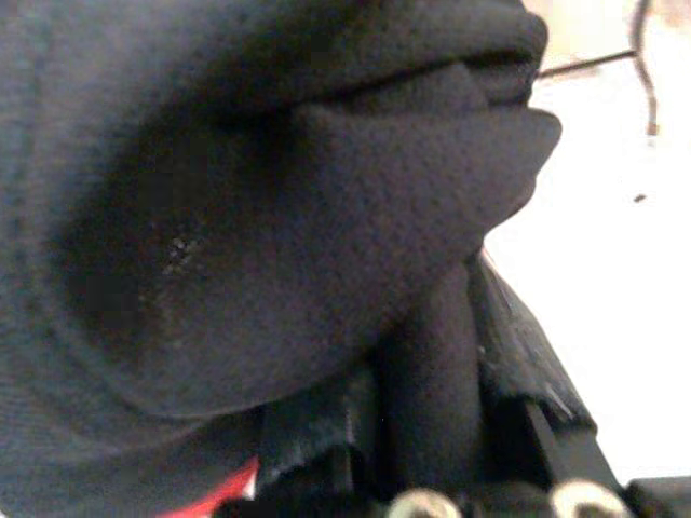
Q: So how far is the surface at (x=361, y=324) from the surface at (x=257, y=297) (millimeters)? Just the number.
A: 13
Q: In this picture, how far from the camera is the surface at (x=317, y=363) (millimeters)? Just the number.
A: 52
Q: How far away does the surface at (x=12, y=391) sit from the point where this was shot (millimeters)? Just the number.
A: 55
Q: Where along the depth axis is the surface at (x=446, y=107), counting from the camera (millimeters)? Just the number.
A: 54
Q: What distance separates the surface at (x=534, y=410) from the camera (millimeters)? Just the number.
A: 54
Q: depth from camera for the surface at (x=257, y=297)
Measure in millimeters. Just the number.
A: 51
Q: What's the depth of the surface at (x=361, y=324) in this frame (millimeters)? Just the number.
A: 52
Q: Determine the distance from the surface at (x=257, y=283) to the surface at (x=446, y=107). Measure in millimeters. Just the number.
A: 32
